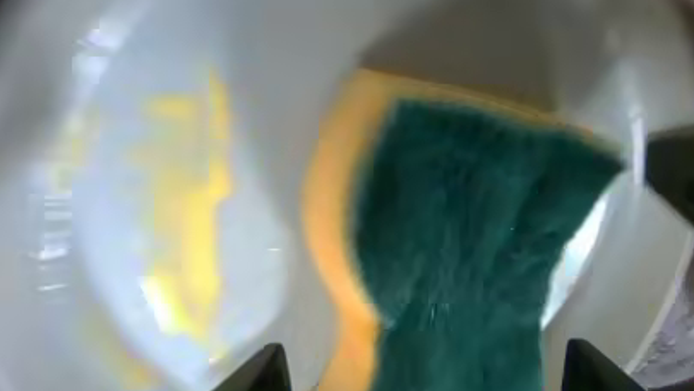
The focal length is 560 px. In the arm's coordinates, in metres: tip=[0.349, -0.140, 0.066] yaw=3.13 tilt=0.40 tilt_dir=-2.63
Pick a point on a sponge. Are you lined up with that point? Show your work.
Sponge: at (454, 259)
Where the gripper would land: (366, 274)
Offset right in the picture ~ 0.020 m
Offset up in the picture ~ 0.003 m
Picture right, in the arm's axes = (cos(yaw), sin(yaw)) = (cos(3.13), sin(3.13)) = (-1.000, 0.012)
Picture up, in the arm's axes = (-sin(yaw), cos(yaw)) = (-0.012, -1.000)
Move = offset right * picture right + offset up * picture up = 0.020 * (-1.000, 0.012) + 0.003 * (-0.012, -1.000) = (-0.020, -0.003) m
New position = tip + move = (0.349, -0.140) + (-0.020, -0.003) = (0.329, -0.143) m
Distance to move = sqrt((-0.020)**2 + (-0.003)**2) = 0.02022 m
Lined up (within 0.02 m)? 0.02022 >= 0.02, so no
